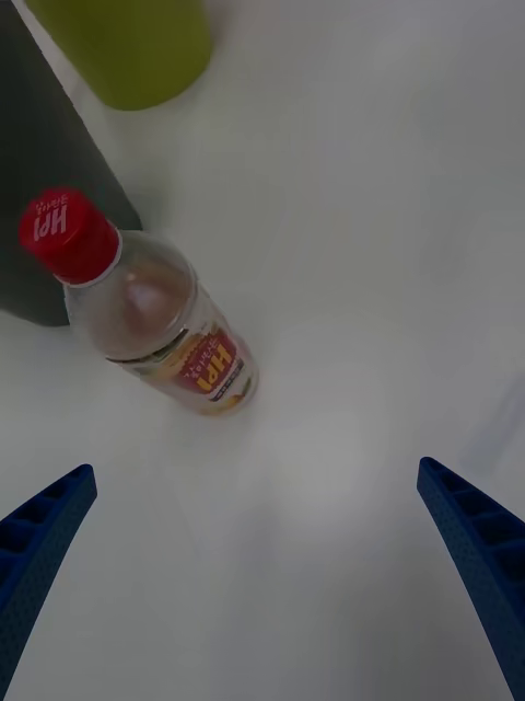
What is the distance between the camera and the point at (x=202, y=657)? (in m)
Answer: 0.291
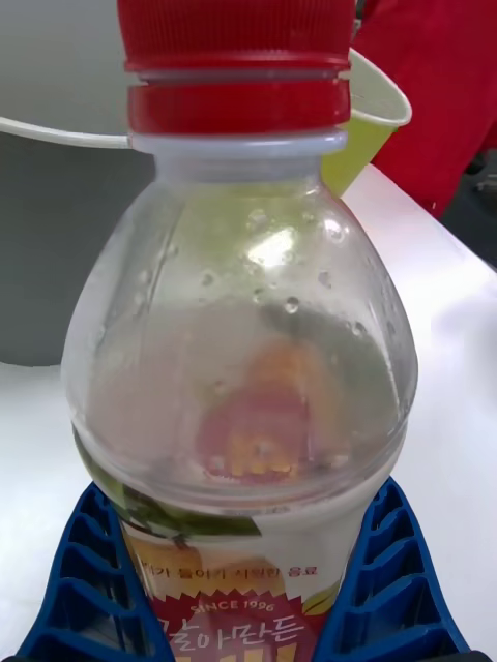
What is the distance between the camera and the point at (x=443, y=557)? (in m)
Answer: 0.377
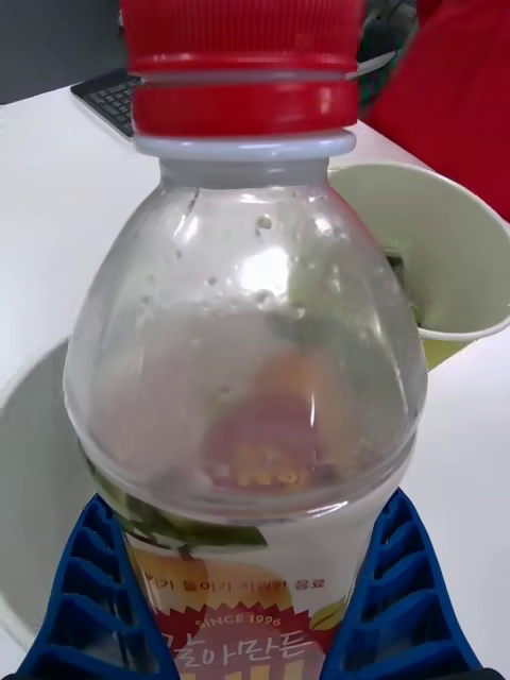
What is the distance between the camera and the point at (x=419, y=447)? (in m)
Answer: 0.499
